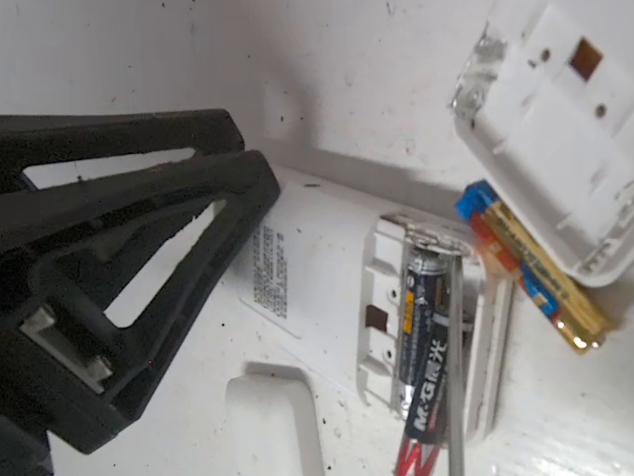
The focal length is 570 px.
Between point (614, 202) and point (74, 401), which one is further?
point (74, 401)

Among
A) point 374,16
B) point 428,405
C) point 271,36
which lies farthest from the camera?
point 271,36

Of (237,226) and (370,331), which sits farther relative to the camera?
(237,226)

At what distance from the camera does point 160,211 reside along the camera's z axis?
0.542 ft

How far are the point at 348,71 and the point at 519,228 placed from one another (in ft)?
0.250

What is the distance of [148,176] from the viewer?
0.164 meters

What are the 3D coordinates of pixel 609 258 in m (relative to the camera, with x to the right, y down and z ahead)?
(0.054, 0.003, 0.097)

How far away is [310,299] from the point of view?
172 millimetres

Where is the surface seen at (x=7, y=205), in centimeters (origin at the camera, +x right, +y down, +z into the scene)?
(-6.7, -0.5, 15.4)

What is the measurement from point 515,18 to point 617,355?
65 mm

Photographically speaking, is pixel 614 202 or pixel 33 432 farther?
pixel 33 432

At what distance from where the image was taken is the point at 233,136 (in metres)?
0.200

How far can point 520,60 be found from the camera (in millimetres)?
110

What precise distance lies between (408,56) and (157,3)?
162 millimetres

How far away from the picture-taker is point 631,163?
90mm

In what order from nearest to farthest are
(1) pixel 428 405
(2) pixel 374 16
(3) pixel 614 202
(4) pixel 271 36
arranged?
(3) pixel 614 202 → (1) pixel 428 405 → (2) pixel 374 16 → (4) pixel 271 36

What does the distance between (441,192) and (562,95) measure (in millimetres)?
49

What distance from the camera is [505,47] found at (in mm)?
113

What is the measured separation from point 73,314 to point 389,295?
0.079 m

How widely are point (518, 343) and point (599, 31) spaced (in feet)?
0.219

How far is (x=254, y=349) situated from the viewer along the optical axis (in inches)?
9.58

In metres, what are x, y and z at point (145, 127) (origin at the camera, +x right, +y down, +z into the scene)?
(-0.047, -0.029, 0.192)

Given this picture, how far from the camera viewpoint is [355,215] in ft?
0.509
